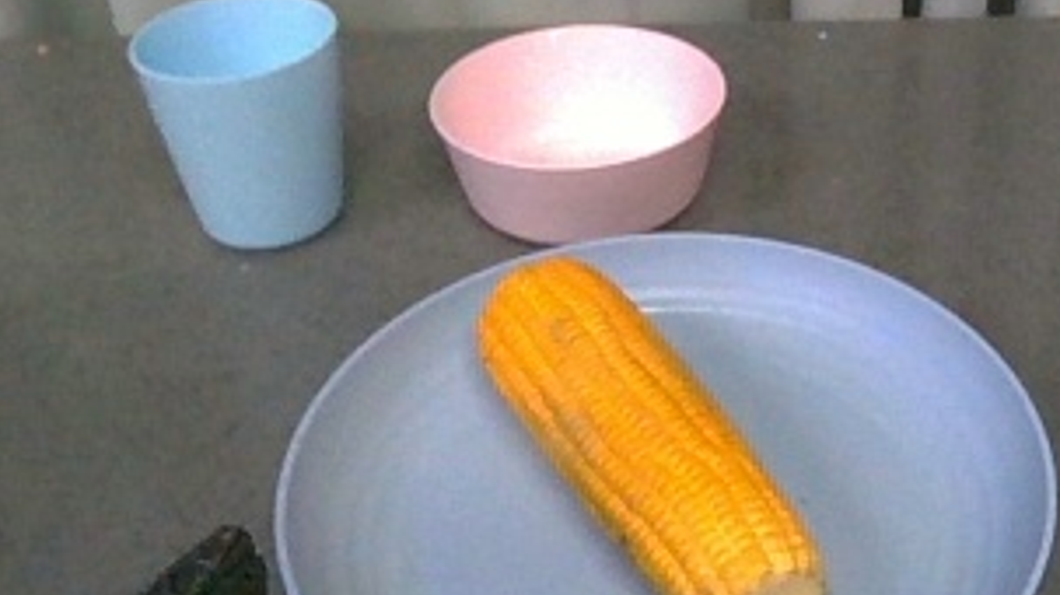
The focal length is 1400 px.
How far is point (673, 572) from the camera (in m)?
0.36
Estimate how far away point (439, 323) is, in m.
0.47
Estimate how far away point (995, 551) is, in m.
0.39
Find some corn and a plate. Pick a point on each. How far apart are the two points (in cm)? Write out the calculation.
Corn: pixel (585, 369), depth ~ 41.0 cm
Plate: pixel (460, 589), depth ~ 39.5 cm
Gap in the image plane ~ 7.0 cm
Depth gap = 41.0 - 39.5 = 1.5 cm
Distance = sqrt(gap in the image plane**2 + depth gap**2) = sqrt(7.0**2 + 1.5**2) = 7.2 cm
